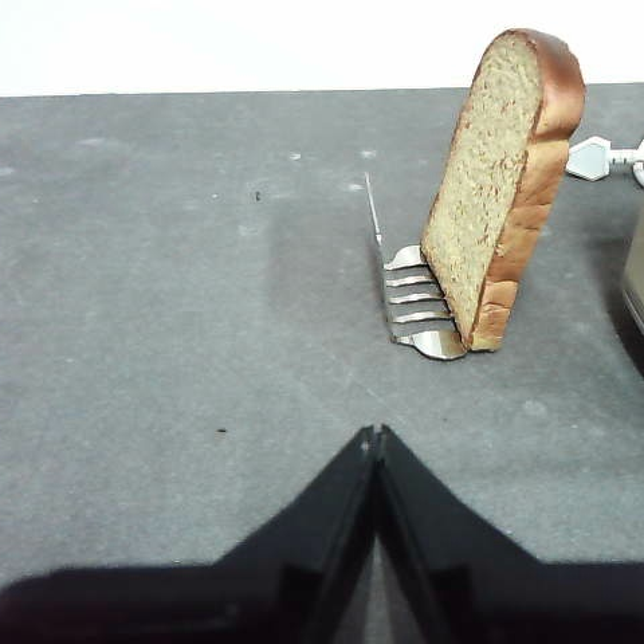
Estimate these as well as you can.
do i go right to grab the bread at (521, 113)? yes
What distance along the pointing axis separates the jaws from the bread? The bread is 17.1 centimeters ahead.
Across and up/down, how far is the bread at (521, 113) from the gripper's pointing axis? Move the gripper 6.5 centimeters to the right and 6.4 centimeters up.
